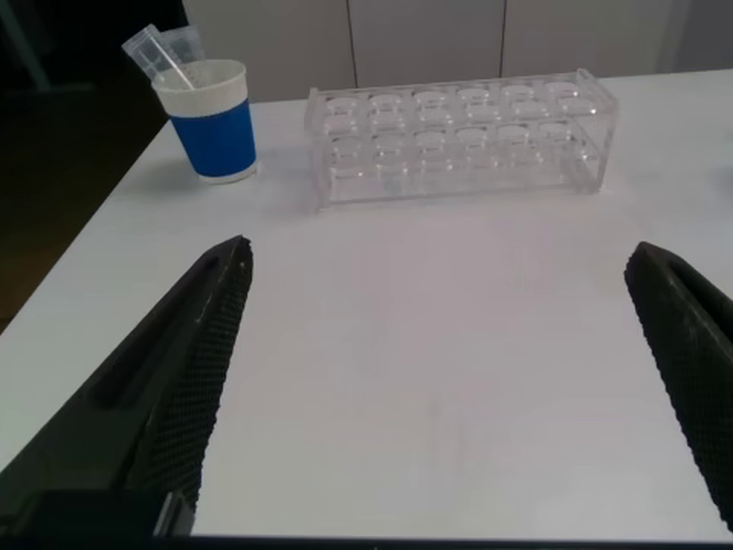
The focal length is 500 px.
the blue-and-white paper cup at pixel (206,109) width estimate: 62 millimetres
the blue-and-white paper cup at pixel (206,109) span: 107 millimetres
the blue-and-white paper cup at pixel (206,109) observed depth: 405 millimetres
